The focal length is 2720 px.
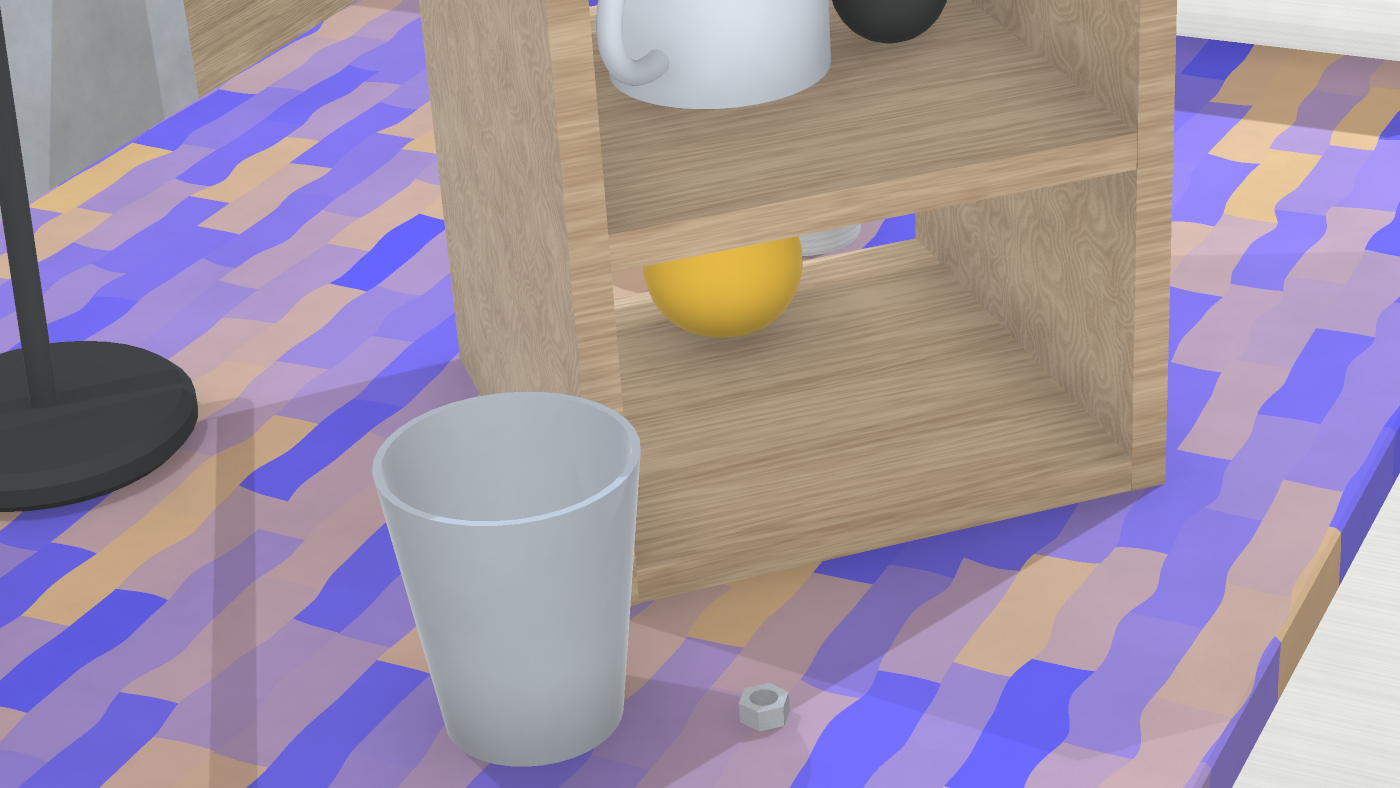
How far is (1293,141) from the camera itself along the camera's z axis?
1.382 meters

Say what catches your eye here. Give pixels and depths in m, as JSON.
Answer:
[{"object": "nut", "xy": [764, 707], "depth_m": 0.958}]

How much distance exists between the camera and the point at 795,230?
98.8cm

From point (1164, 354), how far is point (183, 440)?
415 mm

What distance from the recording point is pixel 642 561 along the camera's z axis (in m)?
1.037

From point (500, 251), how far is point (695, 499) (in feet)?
0.412

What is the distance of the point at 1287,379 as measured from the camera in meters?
1.163

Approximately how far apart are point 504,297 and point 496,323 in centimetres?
3.0

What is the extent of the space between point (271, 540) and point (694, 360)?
0.666 feet

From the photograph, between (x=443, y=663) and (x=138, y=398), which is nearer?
(x=443, y=663)

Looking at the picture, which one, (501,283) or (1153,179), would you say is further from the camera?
(501,283)

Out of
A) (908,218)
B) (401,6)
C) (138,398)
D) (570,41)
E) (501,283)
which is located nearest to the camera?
(570,41)

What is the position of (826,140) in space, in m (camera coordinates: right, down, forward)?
(0.048, -0.096, 1.027)

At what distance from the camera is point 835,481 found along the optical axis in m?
1.081

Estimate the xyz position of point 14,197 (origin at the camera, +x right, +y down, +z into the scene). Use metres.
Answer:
(-0.288, -0.083, 1.144)

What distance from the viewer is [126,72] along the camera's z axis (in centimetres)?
182.4

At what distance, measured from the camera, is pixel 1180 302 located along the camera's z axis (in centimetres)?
123.2

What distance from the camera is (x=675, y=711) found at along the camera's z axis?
974mm
